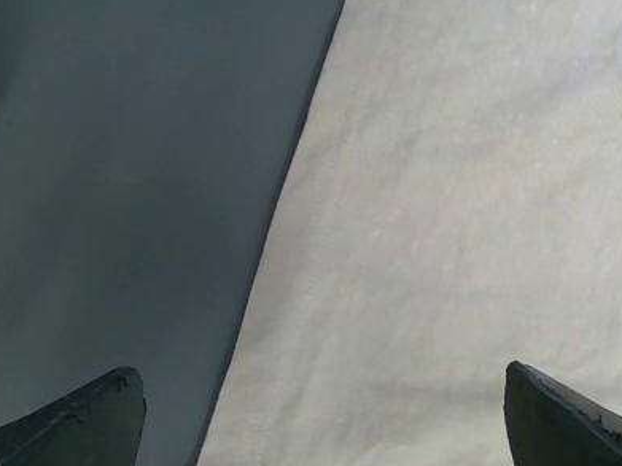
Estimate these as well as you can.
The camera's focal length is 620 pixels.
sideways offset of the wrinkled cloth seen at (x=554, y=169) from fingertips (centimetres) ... 10.0 to the right
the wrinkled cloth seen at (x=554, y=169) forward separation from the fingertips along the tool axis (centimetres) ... 13.5
